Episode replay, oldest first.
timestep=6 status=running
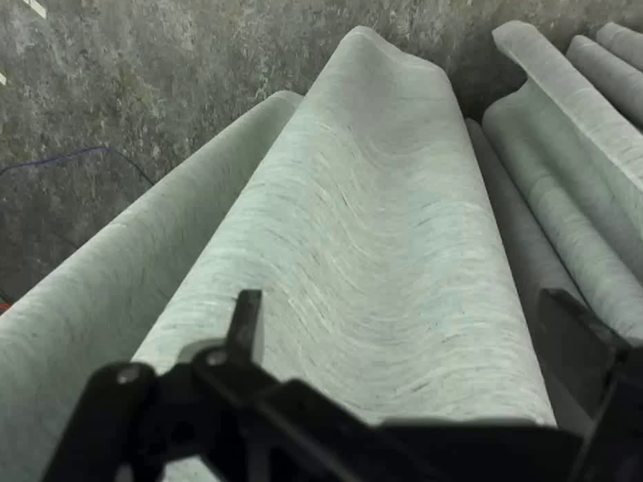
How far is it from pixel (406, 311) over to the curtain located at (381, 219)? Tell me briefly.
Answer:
The distance is about 16.5 centimetres.
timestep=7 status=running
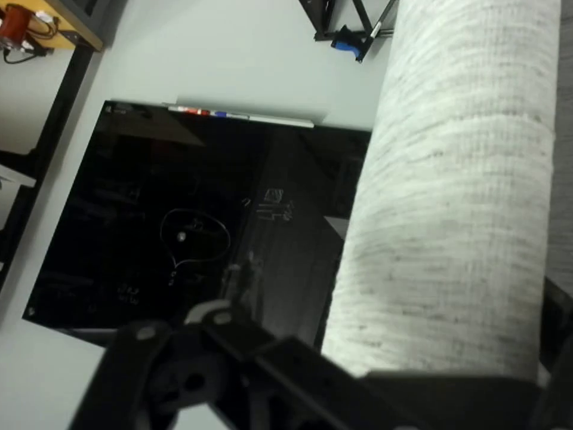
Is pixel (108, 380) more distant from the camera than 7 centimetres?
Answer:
Yes.
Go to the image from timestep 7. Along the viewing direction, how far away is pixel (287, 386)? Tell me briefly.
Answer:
8.4 centimetres from the camera.
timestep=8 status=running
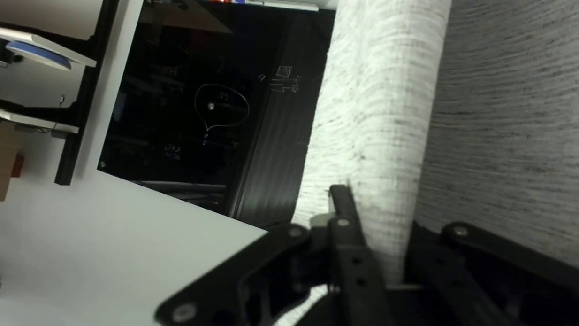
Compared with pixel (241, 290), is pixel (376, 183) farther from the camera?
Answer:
Yes.
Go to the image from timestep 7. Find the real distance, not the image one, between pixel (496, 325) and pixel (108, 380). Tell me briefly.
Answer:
Roughly 10.2 centimetres in a straight line.
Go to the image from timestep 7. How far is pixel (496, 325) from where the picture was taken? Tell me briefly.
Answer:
I'd say 12.4 centimetres.
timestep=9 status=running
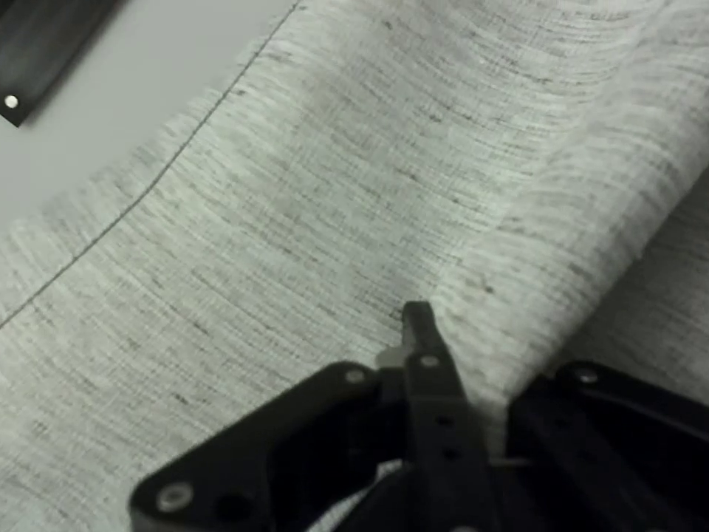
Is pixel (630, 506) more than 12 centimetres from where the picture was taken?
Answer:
No.
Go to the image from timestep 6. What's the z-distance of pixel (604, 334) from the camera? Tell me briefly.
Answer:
I'd say 13.1 centimetres.
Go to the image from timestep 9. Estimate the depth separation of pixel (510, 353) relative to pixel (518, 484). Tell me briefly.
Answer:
Pixel (510, 353) is farther by 2.6 centimetres.
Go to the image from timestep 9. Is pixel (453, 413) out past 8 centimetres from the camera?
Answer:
Yes.
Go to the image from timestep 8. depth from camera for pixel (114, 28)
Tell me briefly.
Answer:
I'd estimate 197.4 centimetres.
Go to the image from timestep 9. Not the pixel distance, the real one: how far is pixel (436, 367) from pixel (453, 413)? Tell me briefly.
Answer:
Somewhere around 2.4 centimetres.
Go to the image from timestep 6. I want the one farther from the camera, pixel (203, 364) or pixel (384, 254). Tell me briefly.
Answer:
The farther one is pixel (384, 254).
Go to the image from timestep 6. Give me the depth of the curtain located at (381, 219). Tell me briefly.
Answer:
57.2 centimetres, roughly.
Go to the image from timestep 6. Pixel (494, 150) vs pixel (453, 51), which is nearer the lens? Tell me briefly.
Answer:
I'd say pixel (494, 150).
